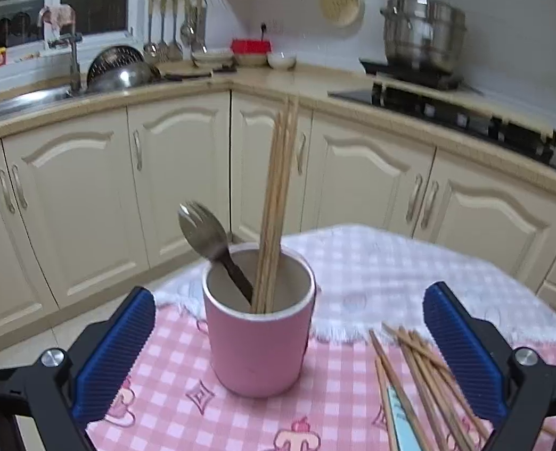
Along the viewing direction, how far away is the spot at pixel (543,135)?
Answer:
28.5 inches
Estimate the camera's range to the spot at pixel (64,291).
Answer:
39.8 inches
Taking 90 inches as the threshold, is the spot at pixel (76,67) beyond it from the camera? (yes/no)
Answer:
No
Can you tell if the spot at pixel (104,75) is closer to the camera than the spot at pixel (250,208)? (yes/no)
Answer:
Yes
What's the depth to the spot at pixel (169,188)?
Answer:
47.1 inches
